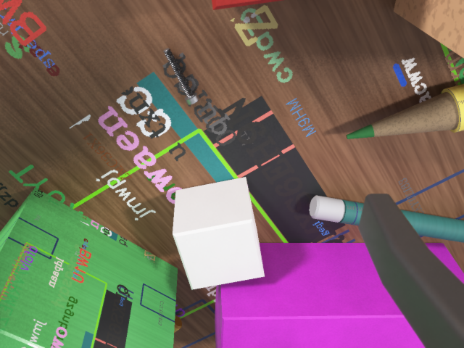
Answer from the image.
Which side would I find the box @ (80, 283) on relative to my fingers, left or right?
Left
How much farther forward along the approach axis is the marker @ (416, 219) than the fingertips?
~9.1 cm
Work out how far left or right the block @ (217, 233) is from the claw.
Right by 1.2 cm
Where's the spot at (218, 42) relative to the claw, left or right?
Right
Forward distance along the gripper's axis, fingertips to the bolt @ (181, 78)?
~9.5 cm
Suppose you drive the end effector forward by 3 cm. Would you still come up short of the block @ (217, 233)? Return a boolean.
True
